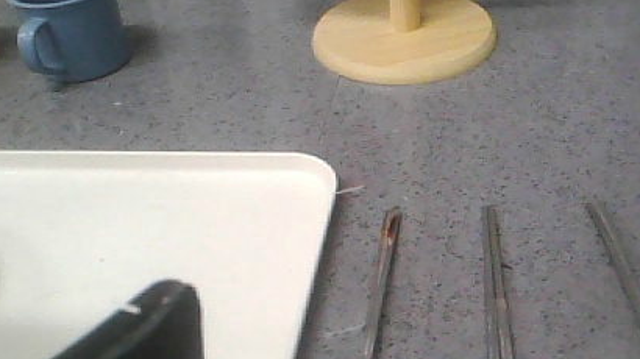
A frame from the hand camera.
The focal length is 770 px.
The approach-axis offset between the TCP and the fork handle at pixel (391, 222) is 30 cm.
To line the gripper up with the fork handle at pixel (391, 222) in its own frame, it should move 3 cm left and 14 cm down.
